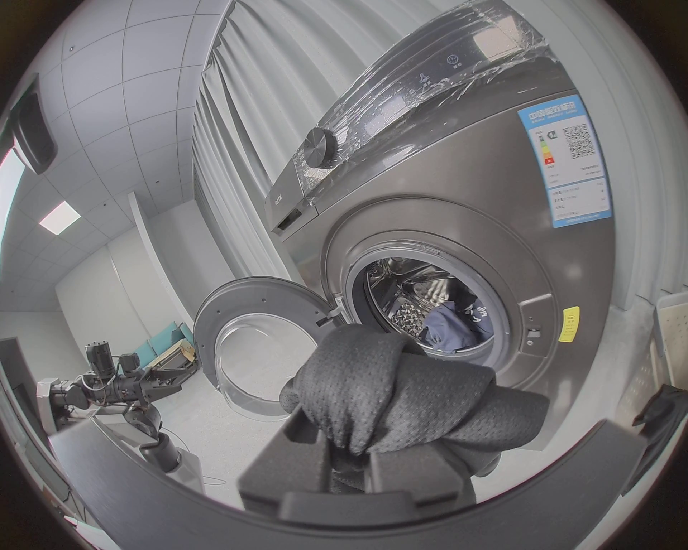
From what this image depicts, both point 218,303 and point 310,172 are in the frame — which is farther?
point 218,303

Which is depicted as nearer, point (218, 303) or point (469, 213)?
point (469, 213)

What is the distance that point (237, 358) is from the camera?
44.0 centimetres

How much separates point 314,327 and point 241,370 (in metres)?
0.263

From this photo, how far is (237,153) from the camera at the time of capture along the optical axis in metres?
1.210

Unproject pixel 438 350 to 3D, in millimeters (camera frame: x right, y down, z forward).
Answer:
(230, 190, 410)

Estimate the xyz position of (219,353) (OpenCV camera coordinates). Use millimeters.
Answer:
(-345, 220, 428)

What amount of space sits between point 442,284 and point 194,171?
13.459 feet

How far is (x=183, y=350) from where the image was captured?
1.931 m

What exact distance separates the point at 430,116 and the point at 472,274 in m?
0.186

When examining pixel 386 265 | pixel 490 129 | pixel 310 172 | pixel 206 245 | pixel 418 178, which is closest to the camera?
pixel 490 129

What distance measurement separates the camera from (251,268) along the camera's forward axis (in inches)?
82.77

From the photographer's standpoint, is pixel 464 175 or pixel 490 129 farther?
pixel 464 175

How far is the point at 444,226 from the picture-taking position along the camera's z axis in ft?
0.669

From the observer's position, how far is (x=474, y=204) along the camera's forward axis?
16.3cm

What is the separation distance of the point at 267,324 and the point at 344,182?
36.7 centimetres

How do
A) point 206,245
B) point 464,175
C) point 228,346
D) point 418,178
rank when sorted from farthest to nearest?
point 206,245 > point 228,346 > point 418,178 > point 464,175

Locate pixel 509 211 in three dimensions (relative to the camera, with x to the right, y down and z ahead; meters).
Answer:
(0.162, -0.061, 0.141)

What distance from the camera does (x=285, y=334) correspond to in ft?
1.457

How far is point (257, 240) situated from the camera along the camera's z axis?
5.021ft

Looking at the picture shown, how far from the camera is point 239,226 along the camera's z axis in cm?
167.8

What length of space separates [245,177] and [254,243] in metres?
0.605

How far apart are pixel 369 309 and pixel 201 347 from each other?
483 mm
